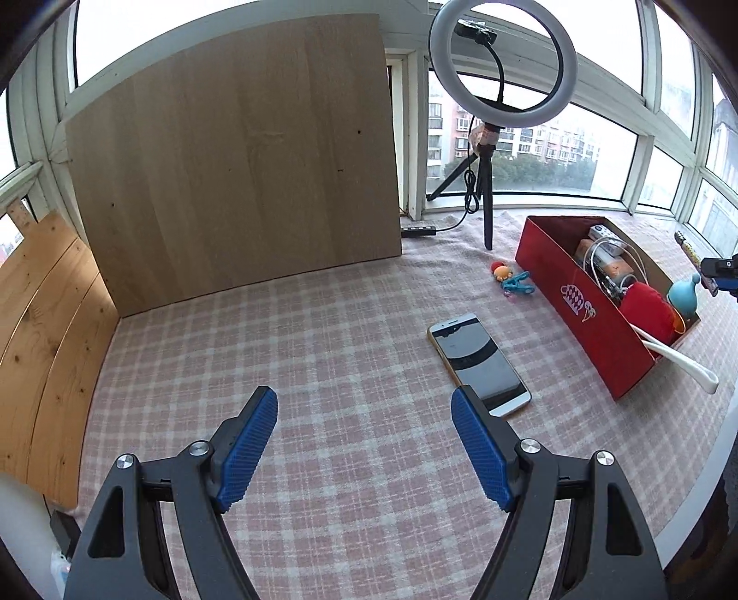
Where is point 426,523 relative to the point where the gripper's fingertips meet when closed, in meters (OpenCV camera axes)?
(0.056, 0.155, 0.067)

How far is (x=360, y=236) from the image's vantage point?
17.03 inches

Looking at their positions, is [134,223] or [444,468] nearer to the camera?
[444,468]

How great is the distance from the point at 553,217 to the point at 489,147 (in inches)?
6.43

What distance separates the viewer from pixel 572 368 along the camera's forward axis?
0.953 feet

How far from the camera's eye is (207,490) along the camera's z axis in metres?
0.06

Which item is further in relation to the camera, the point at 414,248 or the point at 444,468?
the point at 414,248

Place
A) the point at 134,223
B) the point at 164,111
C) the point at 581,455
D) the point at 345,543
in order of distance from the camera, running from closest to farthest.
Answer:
the point at 345,543 < the point at 581,455 < the point at 164,111 < the point at 134,223

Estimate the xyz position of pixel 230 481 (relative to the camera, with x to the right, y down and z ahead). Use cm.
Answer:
(-3.8, 4.9, 6.4)

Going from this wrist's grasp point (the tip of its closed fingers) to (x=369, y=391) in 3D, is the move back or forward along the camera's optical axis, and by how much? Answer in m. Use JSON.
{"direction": "forward", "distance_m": 0.169}

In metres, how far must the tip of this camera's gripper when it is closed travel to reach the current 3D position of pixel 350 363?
0.20

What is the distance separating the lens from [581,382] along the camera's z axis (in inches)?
10.79

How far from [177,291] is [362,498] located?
0.43 m

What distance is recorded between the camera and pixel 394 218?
0.42 metres

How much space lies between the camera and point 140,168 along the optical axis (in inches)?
11.25

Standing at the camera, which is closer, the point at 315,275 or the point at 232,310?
the point at 232,310

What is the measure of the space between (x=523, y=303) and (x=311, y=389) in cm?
32.1

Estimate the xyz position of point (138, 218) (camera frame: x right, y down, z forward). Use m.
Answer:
(-0.360, -0.150, 0.326)

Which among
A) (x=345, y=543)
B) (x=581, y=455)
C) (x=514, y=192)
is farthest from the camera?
(x=514, y=192)

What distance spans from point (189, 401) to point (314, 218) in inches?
12.19

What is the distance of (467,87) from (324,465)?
533 mm

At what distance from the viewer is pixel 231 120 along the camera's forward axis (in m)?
0.29

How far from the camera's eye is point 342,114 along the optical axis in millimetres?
324

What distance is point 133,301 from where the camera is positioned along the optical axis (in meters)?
0.40

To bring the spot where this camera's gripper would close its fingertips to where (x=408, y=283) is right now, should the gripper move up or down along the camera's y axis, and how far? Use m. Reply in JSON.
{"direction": "up", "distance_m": 0.078}

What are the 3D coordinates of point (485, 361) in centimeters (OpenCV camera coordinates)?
(14.1, 5.7, 30.4)

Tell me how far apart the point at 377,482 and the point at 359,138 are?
0.42 m
